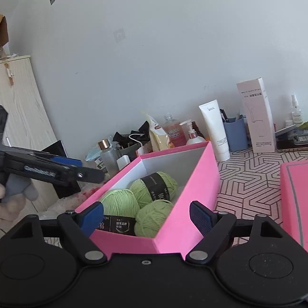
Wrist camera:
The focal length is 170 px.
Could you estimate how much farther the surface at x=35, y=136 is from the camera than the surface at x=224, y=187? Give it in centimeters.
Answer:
57.0
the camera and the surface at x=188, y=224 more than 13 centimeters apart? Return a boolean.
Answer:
true
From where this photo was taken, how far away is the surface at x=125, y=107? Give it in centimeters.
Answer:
75.8
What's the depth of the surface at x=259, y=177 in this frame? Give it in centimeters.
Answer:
35.7
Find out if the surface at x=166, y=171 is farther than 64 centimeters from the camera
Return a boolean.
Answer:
false
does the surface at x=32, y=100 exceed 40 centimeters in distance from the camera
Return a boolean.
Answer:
true
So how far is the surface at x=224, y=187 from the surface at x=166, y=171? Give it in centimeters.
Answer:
15.6
